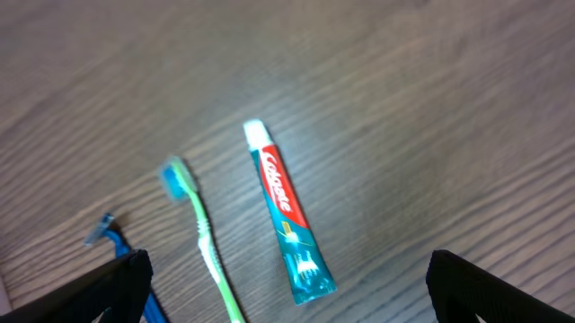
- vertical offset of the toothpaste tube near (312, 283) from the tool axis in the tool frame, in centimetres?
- The gripper should go 10.7 centimetres down.
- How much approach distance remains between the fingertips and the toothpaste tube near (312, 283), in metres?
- 0.092 metres.
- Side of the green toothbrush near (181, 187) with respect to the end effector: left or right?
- Left.
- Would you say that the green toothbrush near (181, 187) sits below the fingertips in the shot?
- No.
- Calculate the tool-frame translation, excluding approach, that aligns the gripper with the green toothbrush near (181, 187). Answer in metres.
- Move 0.086 metres left and 0.048 metres down.
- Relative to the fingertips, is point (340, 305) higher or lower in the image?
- In the image, point (340, 305) appears lower than the fingertips.
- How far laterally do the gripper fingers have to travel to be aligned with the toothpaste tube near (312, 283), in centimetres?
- Should be 2.0 centimetres right.
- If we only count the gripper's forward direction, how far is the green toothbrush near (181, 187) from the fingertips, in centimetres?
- Still 13.6 centimetres.
